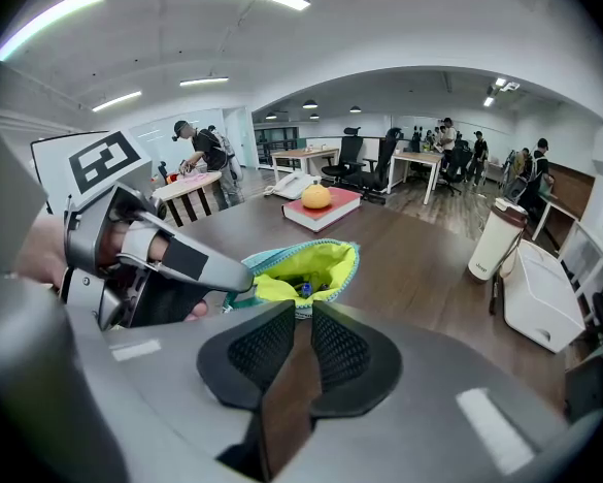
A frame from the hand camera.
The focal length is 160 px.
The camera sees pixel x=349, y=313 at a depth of 9cm.
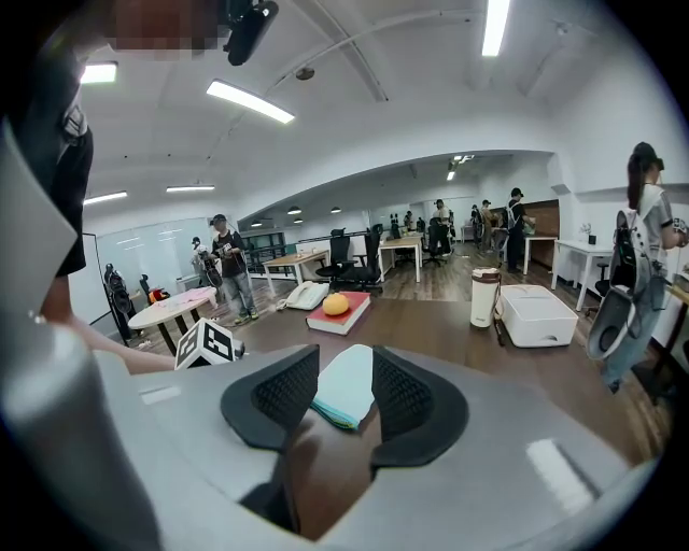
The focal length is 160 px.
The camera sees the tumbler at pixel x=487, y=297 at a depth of 38cm.
